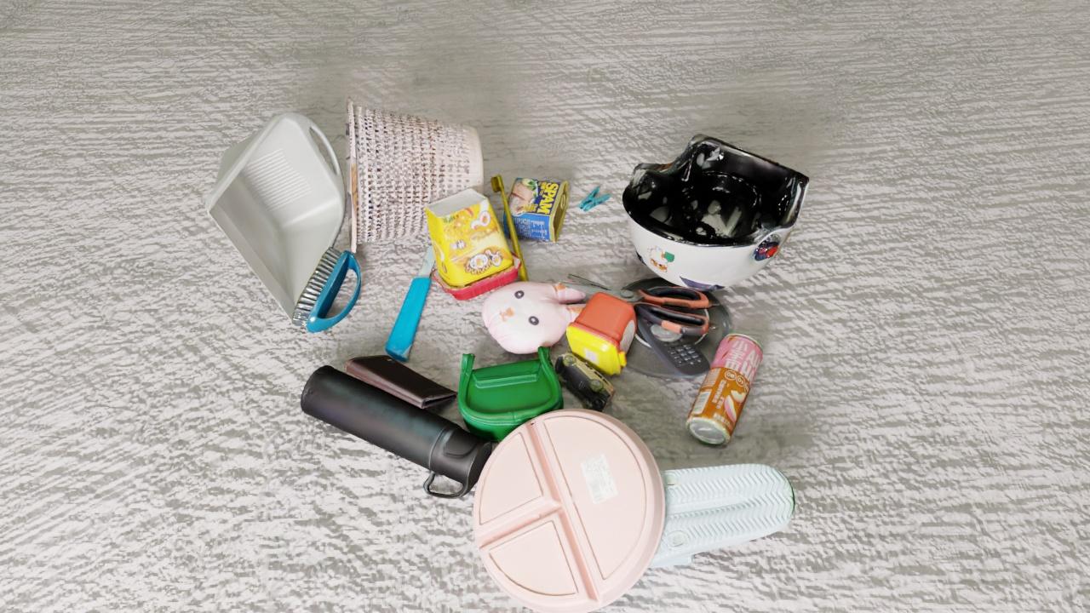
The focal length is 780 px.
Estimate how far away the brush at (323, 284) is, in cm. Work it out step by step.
Edge pixels: (352, 254), (309, 331)
True size parallel to the image plane: about 12.8 cm
Size in the image = sqrt((352 - 309)^2 + (331 - 254)^2) = 88 px
Distance = focal length * true size / size in the image = 780 * 12.8 / 88 = 113.5 cm
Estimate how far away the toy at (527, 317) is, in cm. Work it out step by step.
Edge pixels: (482, 306), (583, 306)
True size parallel to the image plane: about 14.0 cm
Size in the image = 583 - 482 = 101 px
Distance = focal length * true size / size in the image = 780 * 14.0 / 101 = 108.1 cm
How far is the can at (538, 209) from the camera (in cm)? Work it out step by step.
Edge pixels: (539, 179), (539, 240)
True size parallel to the image plane: about 9.4 cm
Size in the image = 240 - 179 = 61 px
Distance = focal length * true size / size in the image = 780 * 9.4 / 61 = 120.2 cm
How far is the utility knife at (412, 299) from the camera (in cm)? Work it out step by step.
Edge pixels: (432, 246), (394, 358)
True size parallel to the image plane: about 17.1 cm
Size in the image = sqrt((432 - 394)^2 + (358 - 246)^2) = 118 px
Distance = focal length * true size / size in the image = 780 * 17.1 / 118 = 113.0 cm
